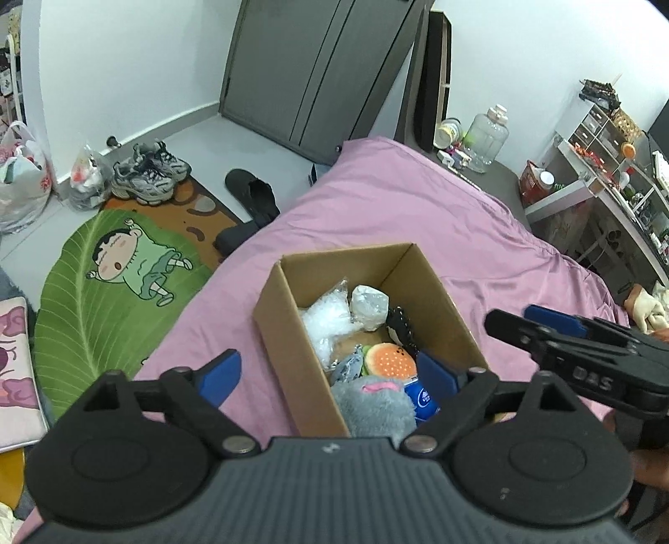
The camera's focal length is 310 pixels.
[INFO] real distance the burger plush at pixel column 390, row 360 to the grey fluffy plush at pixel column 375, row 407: 10 cm.
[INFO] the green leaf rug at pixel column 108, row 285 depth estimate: 72 cm.
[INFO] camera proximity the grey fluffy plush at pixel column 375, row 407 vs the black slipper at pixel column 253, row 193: The grey fluffy plush.
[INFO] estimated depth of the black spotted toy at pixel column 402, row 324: 33 cm.
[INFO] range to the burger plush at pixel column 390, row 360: 31 cm.
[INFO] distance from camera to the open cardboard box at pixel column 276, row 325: 26 cm.
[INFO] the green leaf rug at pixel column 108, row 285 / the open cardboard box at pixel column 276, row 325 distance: 74 cm.
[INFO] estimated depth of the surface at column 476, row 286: 45 cm.
